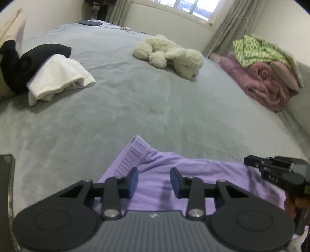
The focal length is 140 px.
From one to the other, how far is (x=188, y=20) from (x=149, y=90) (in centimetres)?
228.9

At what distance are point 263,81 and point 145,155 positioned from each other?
1.10 meters

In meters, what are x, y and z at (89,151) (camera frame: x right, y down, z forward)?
(-0.081, 0.019, 0.170)

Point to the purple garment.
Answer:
[193,172]

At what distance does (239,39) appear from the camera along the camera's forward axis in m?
1.66

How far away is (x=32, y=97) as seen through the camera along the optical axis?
0.534 feet

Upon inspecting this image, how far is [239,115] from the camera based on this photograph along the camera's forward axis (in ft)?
1.50

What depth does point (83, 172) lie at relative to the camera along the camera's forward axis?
0.15 metres

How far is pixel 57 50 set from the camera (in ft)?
0.70

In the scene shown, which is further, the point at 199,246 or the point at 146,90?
the point at 146,90

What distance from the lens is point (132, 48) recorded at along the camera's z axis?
56.8 centimetres

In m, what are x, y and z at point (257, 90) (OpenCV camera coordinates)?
(0.738, -0.330, 0.805)

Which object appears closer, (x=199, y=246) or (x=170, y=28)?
(x=199, y=246)

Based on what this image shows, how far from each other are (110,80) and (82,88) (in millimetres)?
74

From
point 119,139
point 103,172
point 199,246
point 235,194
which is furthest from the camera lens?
point 119,139

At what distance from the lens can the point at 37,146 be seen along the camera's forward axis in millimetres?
141

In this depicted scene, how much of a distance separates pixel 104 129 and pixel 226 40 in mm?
2476

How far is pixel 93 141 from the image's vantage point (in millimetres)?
183
